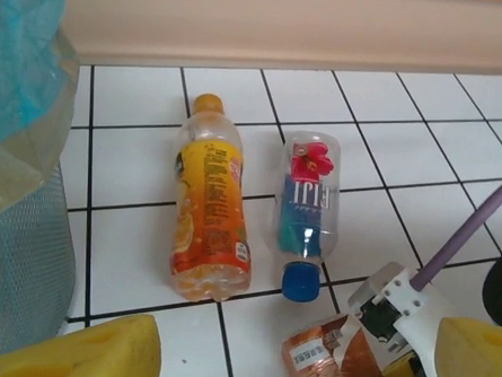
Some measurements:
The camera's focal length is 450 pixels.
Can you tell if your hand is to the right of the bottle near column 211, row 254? Yes.
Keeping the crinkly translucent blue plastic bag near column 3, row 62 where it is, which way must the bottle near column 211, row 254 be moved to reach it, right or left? Left.
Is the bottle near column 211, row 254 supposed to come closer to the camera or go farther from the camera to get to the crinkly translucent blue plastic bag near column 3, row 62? Closer.
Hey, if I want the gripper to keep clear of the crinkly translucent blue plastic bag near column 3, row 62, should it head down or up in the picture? Down.
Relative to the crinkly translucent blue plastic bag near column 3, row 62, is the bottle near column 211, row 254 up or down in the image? Down.
